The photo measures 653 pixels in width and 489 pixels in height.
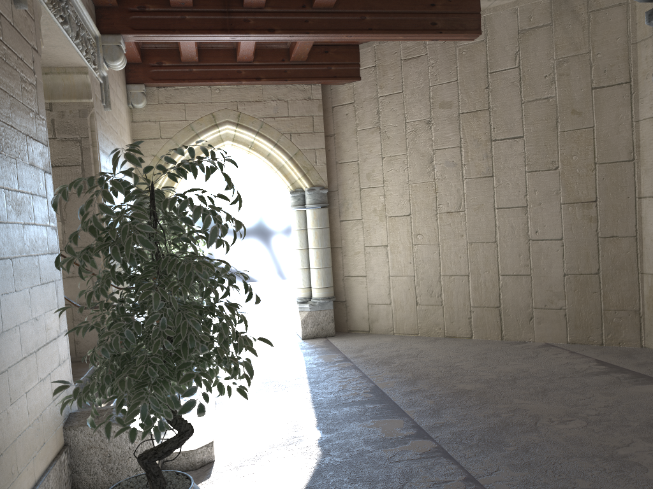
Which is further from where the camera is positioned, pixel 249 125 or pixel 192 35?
pixel 249 125

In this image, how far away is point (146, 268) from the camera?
2027mm

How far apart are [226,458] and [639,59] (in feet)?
15.5

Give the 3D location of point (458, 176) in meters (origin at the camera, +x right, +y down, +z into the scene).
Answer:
(1.39, -0.99, 5.92)

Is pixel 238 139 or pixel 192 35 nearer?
pixel 192 35

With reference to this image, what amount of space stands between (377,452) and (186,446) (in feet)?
3.49

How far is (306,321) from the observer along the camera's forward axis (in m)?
6.59

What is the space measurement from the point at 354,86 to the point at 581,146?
259 centimetres

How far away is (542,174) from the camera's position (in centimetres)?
546

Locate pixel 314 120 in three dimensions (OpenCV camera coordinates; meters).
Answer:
(-0.14, -1.74, 6.50)

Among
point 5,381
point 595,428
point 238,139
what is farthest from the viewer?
point 238,139

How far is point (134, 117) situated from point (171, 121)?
395 mm

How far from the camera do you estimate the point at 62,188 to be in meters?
2.13

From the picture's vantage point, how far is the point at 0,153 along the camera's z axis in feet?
7.25

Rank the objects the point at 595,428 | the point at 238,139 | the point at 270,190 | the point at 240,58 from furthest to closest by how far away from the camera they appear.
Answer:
the point at 270,190 → the point at 238,139 → the point at 240,58 → the point at 595,428

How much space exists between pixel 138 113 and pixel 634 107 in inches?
193

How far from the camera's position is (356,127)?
6534mm

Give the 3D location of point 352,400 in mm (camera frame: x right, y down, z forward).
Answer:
(189, 952, 4129)

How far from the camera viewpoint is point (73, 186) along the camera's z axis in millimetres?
2039

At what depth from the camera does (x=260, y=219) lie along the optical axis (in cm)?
831

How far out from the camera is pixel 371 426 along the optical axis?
3.57 meters

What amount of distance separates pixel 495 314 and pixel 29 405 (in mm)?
4619

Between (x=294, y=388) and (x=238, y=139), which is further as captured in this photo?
(x=238, y=139)
